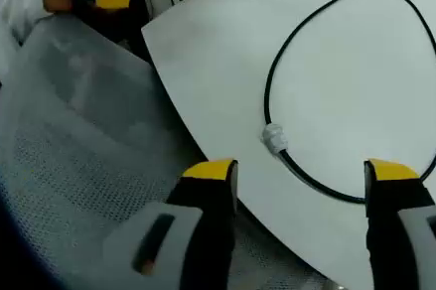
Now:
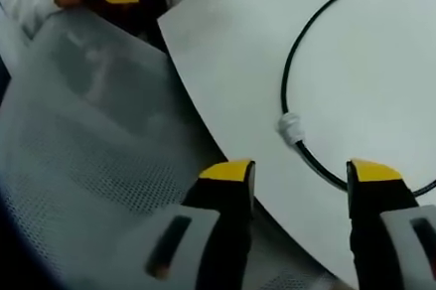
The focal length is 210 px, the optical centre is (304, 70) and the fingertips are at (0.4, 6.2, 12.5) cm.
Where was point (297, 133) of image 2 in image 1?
[281, 142]
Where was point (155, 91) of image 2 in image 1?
[139, 101]
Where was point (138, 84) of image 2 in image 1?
[123, 94]
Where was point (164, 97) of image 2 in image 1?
[148, 107]
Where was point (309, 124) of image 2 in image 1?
[292, 134]
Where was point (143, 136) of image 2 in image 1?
[128, 145]
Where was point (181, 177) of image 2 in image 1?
[166, 184]
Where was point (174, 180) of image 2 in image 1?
[159, 187]
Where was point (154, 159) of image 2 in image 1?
[140, 167]
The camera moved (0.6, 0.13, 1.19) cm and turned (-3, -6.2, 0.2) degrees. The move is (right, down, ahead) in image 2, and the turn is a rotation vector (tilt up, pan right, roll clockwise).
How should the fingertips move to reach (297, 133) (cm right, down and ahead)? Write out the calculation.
Same point in image 1: (281, 142)
Lens distortion: small
Corrected for the turn = (281, 142) rotated by (3, 6.2, -0.2) degrees = (304, 130)
Disparity in x = 304 − 297 = 7 px, too small to triangulate
Estimated depth ≈ 21.0 cm
Right of the camera ≈ -0.7 cm
Down from the camera ≈ 6.5 cm
Offset = (right, down, depth) − fingertips = (-0.7, 6.5, 21.0) − (0.4, 6.2, 12.5) = (-1.1, 0.3, 8.5) cm
If I closed now, would that point be between the fingertips? no
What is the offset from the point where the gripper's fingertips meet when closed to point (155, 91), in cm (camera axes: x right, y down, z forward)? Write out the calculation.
Same point in image 1: (139, 101)
Lens distortion: too large to triangulate
Estimated depth ≈ 25.0 cm
Right of the camera ≈ -21.7 cm
Down from the camera ≈ 3.1 cm
Offset = (right, down, depth) − fingertips = (-21.7, 3.1, 25.0) − (0.4, 6.2, 12.5) = (-22.1, -3.1, 12.5) cm
If I closed now, would that point be between the fingertips? no
